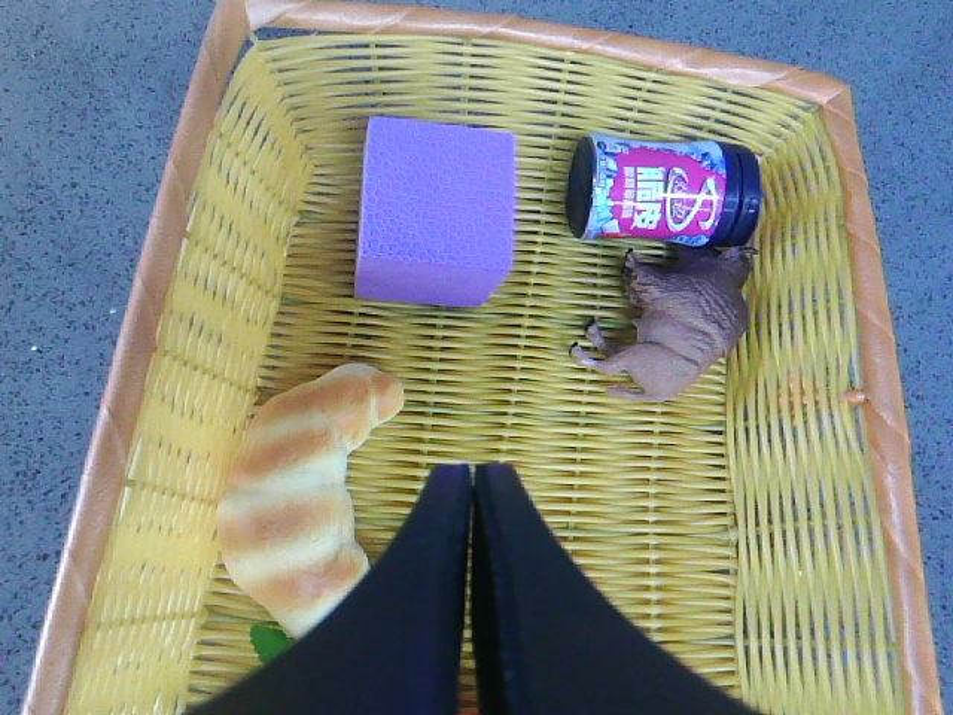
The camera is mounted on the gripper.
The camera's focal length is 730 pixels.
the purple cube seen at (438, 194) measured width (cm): 6
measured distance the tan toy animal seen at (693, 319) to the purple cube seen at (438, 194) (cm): 12
